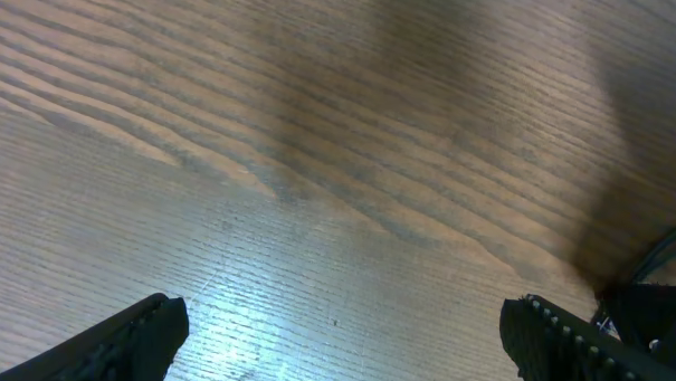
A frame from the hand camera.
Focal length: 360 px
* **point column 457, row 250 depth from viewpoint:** 23.1 centimetres
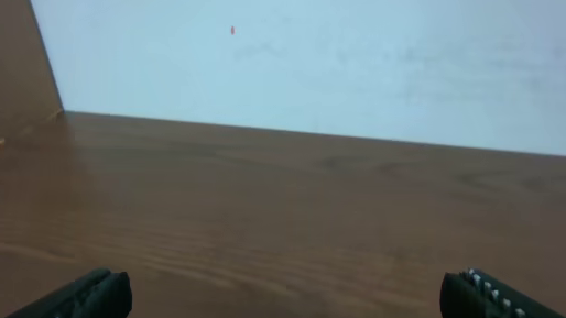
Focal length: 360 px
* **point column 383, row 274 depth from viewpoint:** 35.1 centimetres
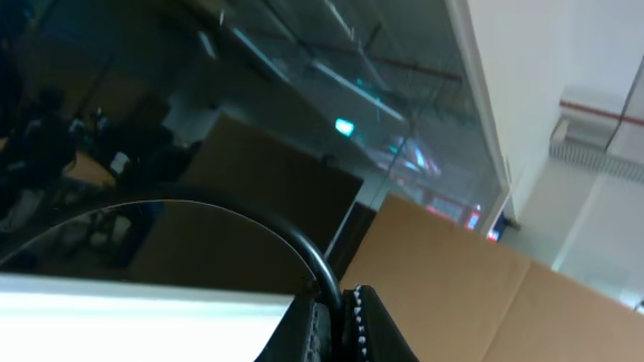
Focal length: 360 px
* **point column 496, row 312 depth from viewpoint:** 83.7 centimetres
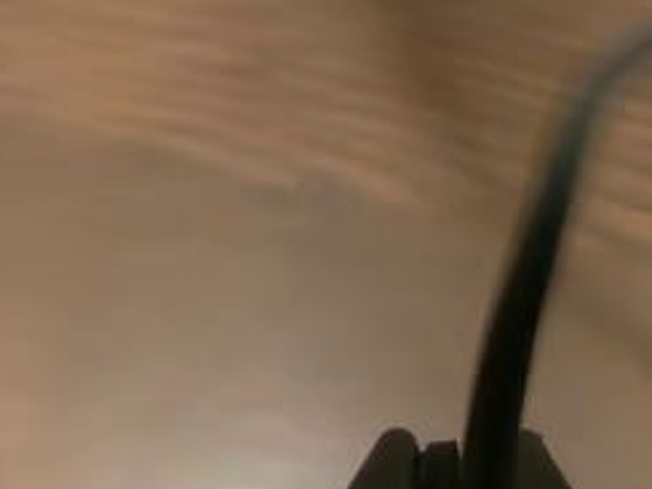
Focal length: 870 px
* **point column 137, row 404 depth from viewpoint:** 38.1 centimetres
